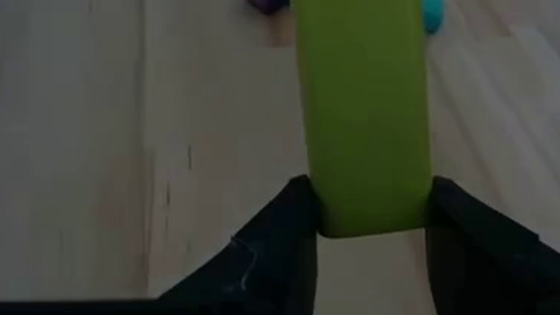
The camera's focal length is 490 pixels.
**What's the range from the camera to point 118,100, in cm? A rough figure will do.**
25 cm.

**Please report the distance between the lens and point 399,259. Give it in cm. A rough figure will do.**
21 cm.

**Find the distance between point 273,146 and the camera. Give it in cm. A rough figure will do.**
24 cm.

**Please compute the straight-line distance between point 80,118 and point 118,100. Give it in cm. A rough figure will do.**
2 cm.

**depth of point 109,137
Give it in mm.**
239 mm.

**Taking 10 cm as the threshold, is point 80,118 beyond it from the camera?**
Yep.

